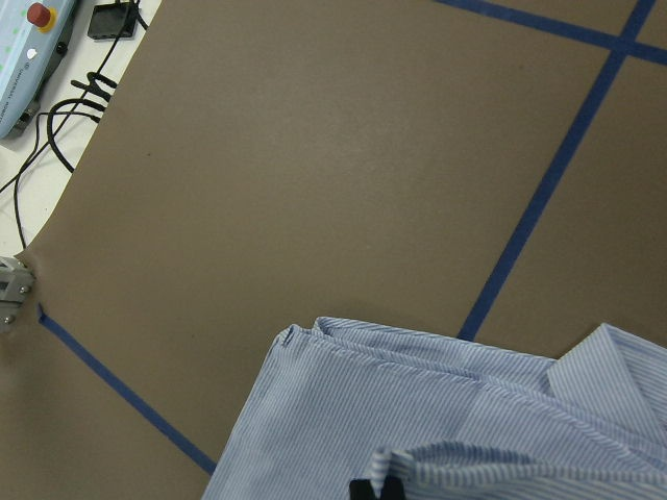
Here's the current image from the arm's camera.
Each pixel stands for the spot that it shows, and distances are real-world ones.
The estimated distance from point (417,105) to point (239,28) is 0.19 metres.
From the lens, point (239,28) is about 0.43 metres away.
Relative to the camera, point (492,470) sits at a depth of 0.20 metres.
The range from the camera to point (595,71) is 0.31 metres.
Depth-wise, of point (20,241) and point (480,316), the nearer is point (480,316).
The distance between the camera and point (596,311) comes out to 0.29 metres.
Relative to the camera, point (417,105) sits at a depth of 0.35 metres.
